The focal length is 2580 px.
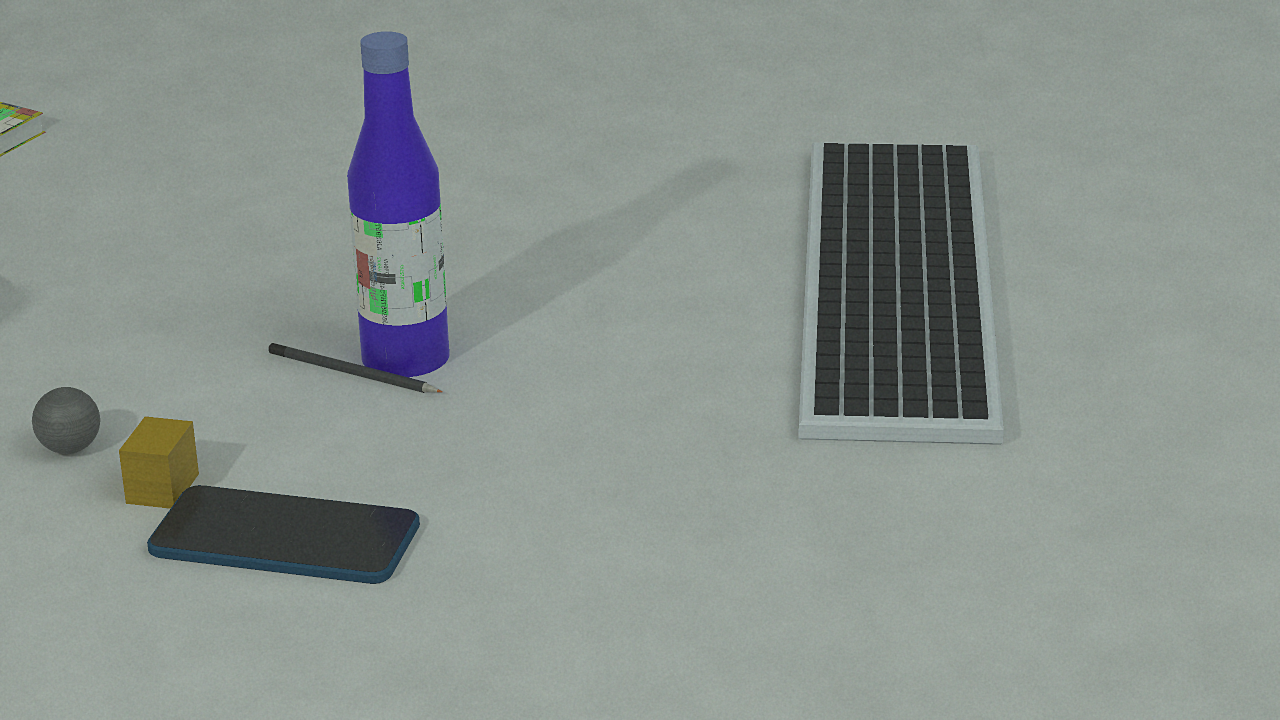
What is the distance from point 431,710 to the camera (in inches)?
55.71

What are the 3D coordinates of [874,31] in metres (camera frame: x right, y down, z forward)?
(0.205, -0.288, 2.263)

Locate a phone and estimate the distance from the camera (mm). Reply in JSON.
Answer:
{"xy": [285, 534], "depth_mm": 1557}

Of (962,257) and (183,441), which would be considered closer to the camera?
(183,441)

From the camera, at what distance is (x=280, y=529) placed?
61.48 inches

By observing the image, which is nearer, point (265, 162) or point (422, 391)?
point (422, 391)

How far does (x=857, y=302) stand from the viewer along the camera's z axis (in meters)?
1.79

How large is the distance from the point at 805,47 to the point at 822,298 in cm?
49.7

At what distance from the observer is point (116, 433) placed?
1.68 m

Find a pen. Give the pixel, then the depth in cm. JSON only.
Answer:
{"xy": [351, 368], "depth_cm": 173.9}

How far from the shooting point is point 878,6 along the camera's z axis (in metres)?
2.31

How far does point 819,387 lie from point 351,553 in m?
0.34

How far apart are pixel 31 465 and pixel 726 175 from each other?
619mm

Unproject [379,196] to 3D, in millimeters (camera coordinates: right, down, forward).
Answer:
(-169, -106, 1674)

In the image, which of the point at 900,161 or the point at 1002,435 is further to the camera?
the point at 900,161

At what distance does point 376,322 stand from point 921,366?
0.36 metres

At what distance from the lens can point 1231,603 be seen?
1.49 meters

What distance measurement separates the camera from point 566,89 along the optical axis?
2162mm

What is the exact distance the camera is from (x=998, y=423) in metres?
1.65
